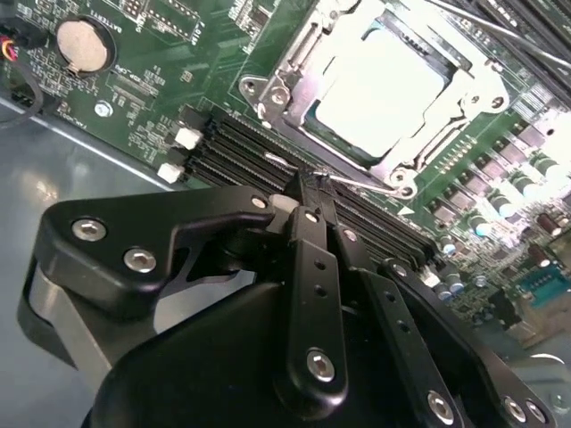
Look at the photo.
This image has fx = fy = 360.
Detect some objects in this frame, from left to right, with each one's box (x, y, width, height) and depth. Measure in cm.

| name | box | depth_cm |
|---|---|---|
| green motherboard | [18, 0, 553, 325] | 18.0 |
| black ram slot | [187, 111, 252, 157] | 17.0 |
| cylindrical capacitor | [433, 283, 19, 18] | 21.4 |
| cylindrical capacitor | [440, 236, 17, 19] | 19.2 |
| cylindrical capacitor | [445, 274, 20, 20] | 20.9 |
| black ram slot | [456, 0, 115, 105] | 14.6 |
| cylindrical capacitor | [468, 215, 24, 22] | 18.1 |
| cylindrical capacitor | [472, 313, 12, 13] | 23.3 |
| cylindrical capacitor | [473, 275, 15, 13] | 21.3 |
| cylindrical capacitor | [481, 308, 13, 13] | 22.5 |
| cylindrical capacitor | [490, 195, 27, 23] | 17.5 |
| cylindrical capacitor | [513, 176, 28, 22] | 16.9 |
| cylindrical capacitor | [528, 243, 22, 25] | 19.2 |
| cylindrical capacitor | [534, 156, 33, 24] | 16.3 |
| cylindrical capacitor | [536, 213, 26, 24] | 18.4 |

